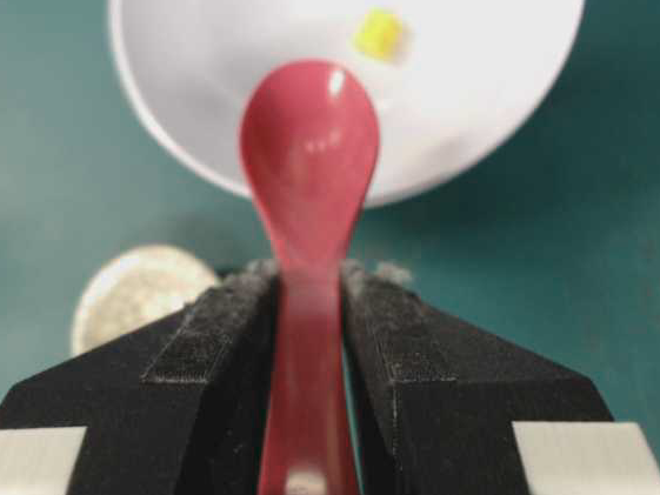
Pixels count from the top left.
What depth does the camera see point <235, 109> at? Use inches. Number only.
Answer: 11.3
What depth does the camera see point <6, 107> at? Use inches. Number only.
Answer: 13.3
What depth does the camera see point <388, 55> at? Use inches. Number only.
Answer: 11.8
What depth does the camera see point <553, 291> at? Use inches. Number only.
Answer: 11.3
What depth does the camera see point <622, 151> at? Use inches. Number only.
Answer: 11.5
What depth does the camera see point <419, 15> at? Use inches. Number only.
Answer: 11.9
